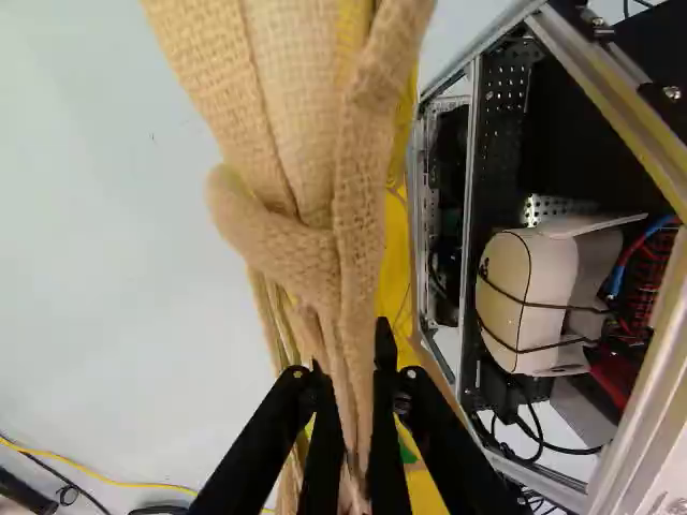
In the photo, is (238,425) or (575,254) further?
(238,425)

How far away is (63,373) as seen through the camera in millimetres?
730

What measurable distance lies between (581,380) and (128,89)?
3.202 feet

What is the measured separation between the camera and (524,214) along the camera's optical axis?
32.1 cm

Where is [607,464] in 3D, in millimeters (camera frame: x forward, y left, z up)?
(174, -181, -139)

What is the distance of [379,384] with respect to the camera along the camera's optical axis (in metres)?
0.12

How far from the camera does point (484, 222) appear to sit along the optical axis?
329mm

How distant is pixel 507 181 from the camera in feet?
1.02

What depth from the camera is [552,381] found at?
16.86 inches

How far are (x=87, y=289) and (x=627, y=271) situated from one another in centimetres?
102.0

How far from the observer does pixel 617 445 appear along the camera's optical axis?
165mm

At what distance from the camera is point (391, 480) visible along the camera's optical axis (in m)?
0.08

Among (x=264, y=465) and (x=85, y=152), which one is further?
(x=85, y=152)

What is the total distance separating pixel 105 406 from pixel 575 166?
4.127 ft

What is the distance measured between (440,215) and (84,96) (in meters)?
0.77

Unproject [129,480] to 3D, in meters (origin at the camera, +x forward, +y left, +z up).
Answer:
(0.915, 0.833, -0.784)

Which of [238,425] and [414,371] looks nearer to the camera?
[414,371]
